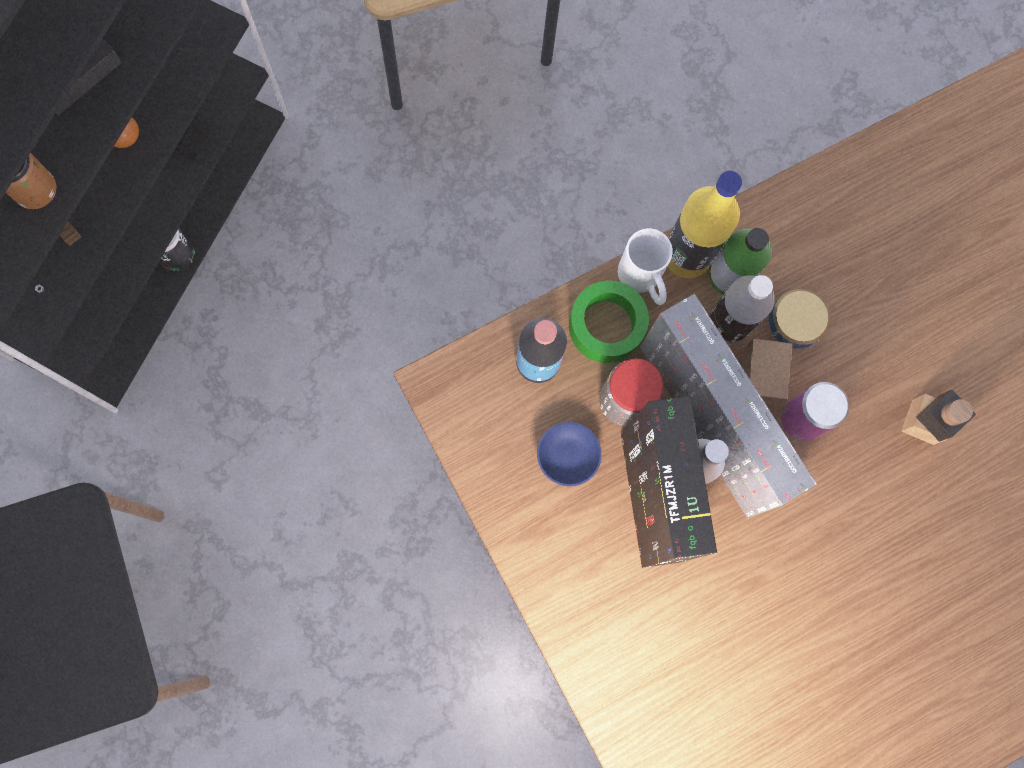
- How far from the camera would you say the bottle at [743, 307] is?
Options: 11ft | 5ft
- 5ft
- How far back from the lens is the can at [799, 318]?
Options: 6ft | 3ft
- 6ft
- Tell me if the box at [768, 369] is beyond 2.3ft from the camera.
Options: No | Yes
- Yes
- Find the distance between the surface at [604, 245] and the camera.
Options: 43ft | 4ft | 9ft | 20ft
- 9ft
